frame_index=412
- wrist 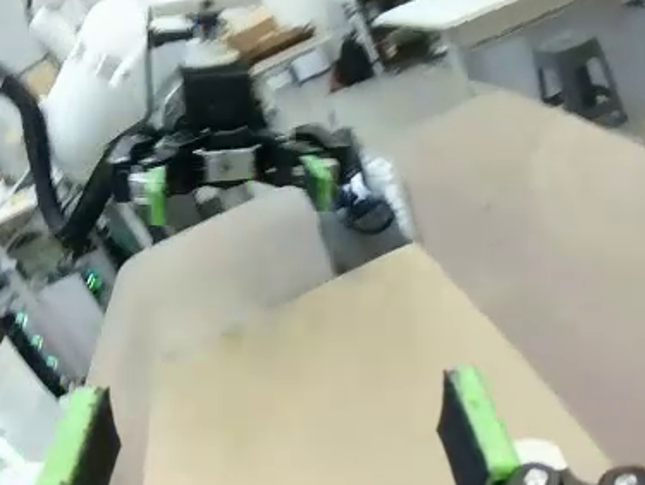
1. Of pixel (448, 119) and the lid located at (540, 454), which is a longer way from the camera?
pixel (448, 119)
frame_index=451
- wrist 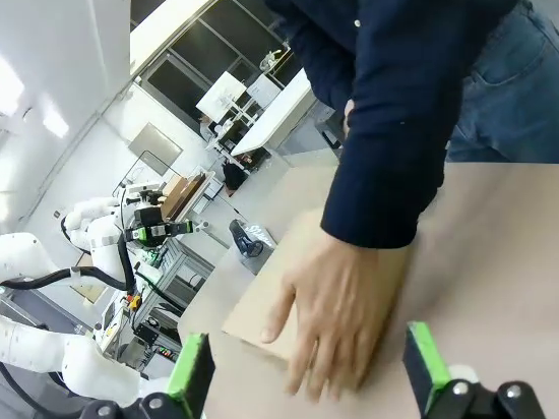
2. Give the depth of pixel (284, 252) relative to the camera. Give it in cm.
approx. 60.5 centimeters
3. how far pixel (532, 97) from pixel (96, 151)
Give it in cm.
approx. 617.4 centimeters
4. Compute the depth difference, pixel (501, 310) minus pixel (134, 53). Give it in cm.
approx. -509.9 centimeters
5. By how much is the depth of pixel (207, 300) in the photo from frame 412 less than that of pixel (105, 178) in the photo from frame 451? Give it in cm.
495.4 centimeters
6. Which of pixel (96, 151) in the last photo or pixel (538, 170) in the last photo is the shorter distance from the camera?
pixel (538, 170) in the last photo
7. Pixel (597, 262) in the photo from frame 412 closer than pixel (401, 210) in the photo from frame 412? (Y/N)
Y
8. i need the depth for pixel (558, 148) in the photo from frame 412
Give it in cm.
approx. 61.5 centimeters
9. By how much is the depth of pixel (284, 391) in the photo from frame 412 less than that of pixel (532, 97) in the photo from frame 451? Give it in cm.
13.9 centimeters
